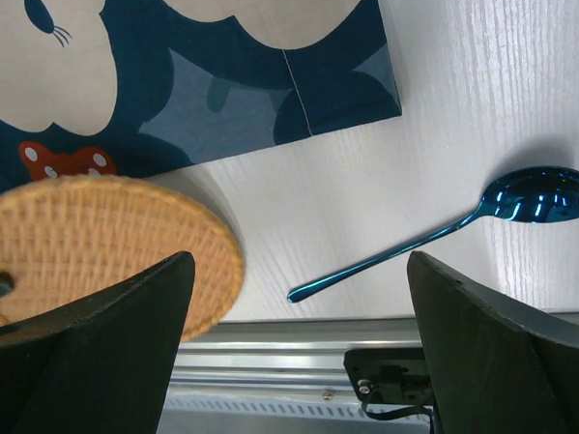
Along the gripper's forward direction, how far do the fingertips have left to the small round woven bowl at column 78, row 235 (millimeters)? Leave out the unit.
62

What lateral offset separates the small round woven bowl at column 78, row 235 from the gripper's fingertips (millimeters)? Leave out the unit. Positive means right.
-146

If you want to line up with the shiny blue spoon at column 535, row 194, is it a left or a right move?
right

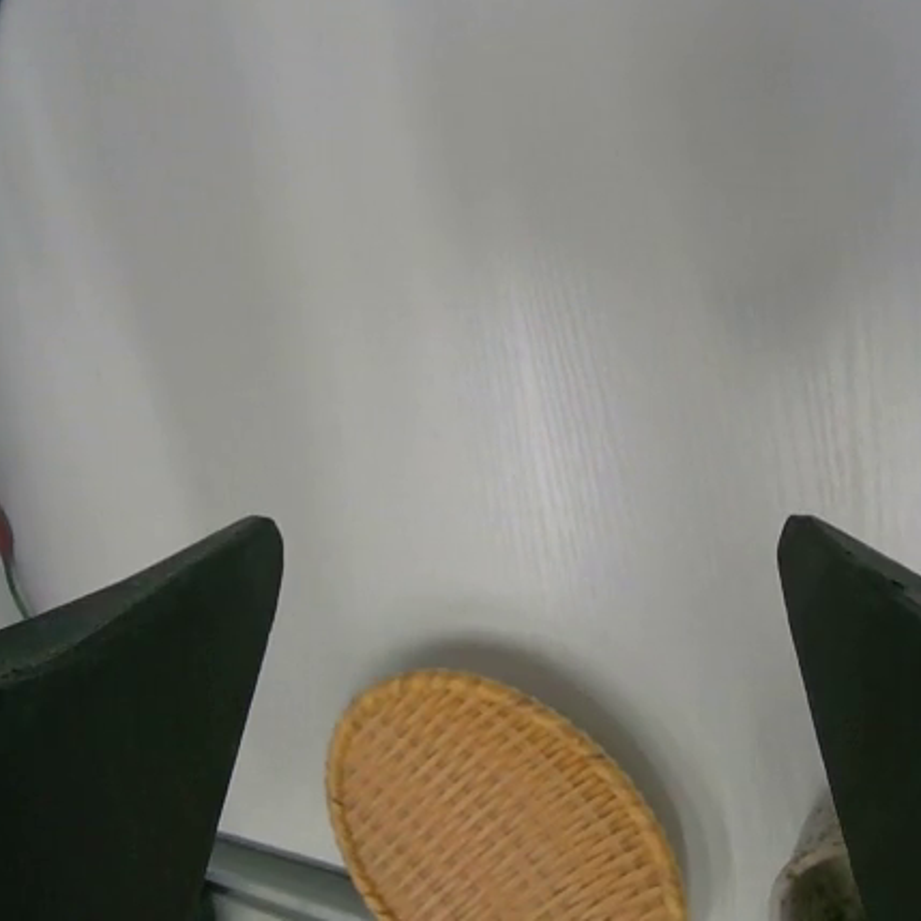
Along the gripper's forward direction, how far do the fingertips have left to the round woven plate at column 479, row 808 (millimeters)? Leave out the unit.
24

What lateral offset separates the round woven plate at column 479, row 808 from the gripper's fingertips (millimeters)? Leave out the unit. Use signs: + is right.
-27

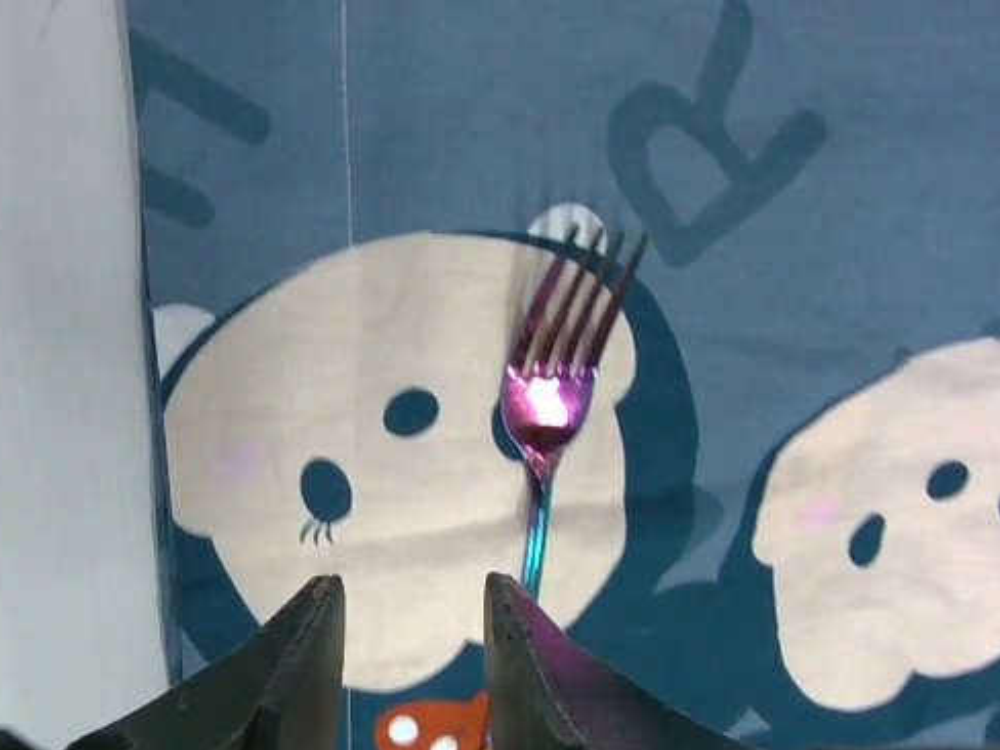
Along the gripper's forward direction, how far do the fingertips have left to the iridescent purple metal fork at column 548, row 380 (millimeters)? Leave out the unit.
84

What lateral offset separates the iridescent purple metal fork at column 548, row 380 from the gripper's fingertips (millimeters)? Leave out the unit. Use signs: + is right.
+37

